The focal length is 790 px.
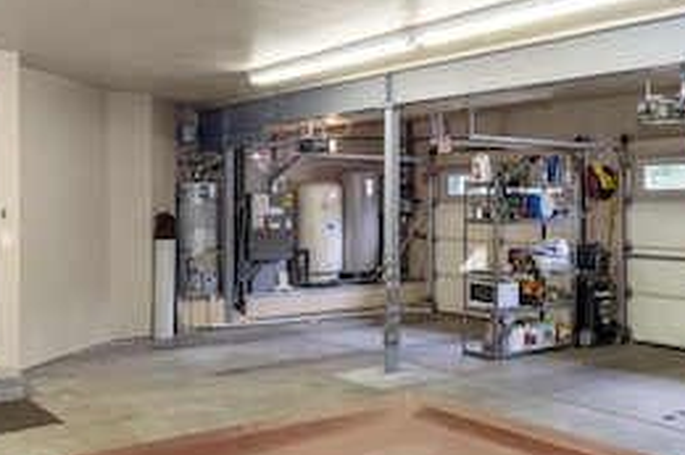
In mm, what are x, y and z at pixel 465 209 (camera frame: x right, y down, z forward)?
(1771, -264, 10977)

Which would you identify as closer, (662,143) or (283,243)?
(662,143)

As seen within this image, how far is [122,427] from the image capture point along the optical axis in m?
5.73

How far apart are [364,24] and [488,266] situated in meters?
3.57

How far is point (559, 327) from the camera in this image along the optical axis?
8.49 metres

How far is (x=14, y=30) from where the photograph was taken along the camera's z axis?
241 inches

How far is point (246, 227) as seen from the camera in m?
10.5

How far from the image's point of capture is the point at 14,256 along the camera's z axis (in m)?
7.17

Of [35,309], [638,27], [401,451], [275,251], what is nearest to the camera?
[401,451]

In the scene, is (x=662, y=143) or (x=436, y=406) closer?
(x=436, y=406)

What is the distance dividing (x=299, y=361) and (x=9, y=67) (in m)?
3.76

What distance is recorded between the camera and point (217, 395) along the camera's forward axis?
6.65 metres

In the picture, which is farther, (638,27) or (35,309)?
(35,309)

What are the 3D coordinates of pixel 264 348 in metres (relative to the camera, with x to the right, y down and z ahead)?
(-0.81, 1.33, 8.82)

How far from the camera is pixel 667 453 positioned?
4.74 metres

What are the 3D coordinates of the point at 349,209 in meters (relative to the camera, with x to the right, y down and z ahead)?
(0.15, -0.28, 11.83)

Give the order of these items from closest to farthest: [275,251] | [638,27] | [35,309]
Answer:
[638,27]
[35,309]
[275,251]

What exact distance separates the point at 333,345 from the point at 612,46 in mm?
4977

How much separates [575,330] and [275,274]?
167 inches

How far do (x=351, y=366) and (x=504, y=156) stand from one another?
4334 mm

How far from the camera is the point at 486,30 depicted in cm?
543

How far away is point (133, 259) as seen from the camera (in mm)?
9482

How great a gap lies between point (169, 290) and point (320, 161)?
3.27 meters
